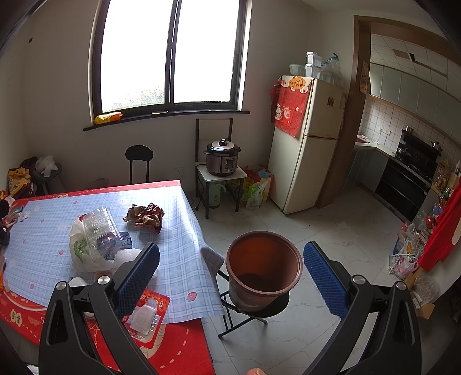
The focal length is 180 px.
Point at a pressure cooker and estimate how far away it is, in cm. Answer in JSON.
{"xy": [221, 153], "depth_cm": 136.6}
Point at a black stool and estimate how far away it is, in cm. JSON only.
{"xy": [277, 306], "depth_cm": 62.3}
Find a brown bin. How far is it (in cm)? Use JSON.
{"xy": [263, 263], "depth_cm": 68.7}
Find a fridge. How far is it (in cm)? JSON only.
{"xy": [300, 161], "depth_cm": 146.0}
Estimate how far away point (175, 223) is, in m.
0.59
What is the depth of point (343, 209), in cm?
197.5
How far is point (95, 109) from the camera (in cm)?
110.5
